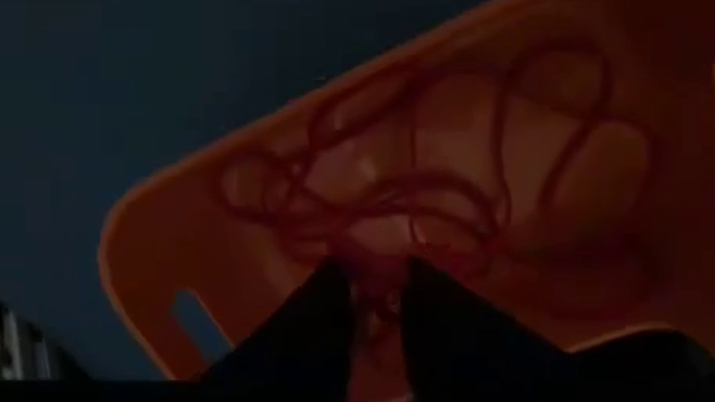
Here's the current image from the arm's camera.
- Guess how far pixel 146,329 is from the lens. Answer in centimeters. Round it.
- 13cm
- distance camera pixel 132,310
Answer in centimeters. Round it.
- 12cm
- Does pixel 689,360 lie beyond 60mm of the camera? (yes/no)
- Yes
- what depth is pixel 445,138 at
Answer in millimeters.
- 153mm
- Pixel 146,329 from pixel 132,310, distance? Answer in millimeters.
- 7mm
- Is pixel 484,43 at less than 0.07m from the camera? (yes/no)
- No
